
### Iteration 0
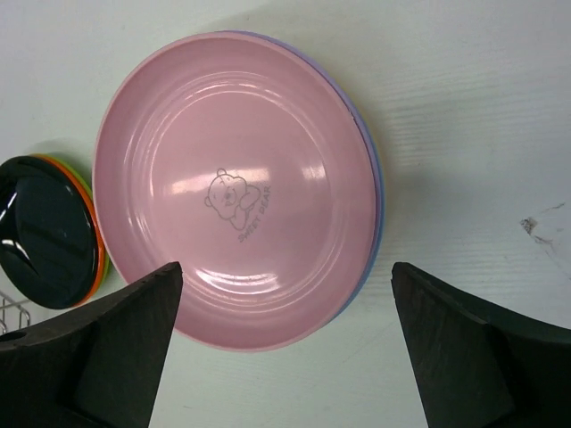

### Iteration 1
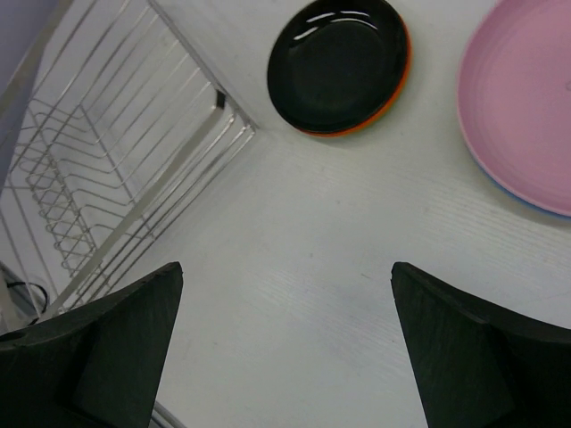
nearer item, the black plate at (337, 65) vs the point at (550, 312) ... point at (550, 312)
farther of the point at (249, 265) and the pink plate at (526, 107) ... point at (249, 265)
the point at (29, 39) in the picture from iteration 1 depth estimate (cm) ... 64.3
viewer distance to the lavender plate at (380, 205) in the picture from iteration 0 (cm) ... 19.6
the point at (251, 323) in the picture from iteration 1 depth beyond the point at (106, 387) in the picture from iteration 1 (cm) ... 31.8
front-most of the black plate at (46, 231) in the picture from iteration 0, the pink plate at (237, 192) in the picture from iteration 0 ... pink plate
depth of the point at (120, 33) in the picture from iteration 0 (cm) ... 27.8
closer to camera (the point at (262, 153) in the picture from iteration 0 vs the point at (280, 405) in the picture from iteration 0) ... point at (262, 153) in the picture from iteration 0
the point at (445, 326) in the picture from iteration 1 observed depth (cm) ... 9.8
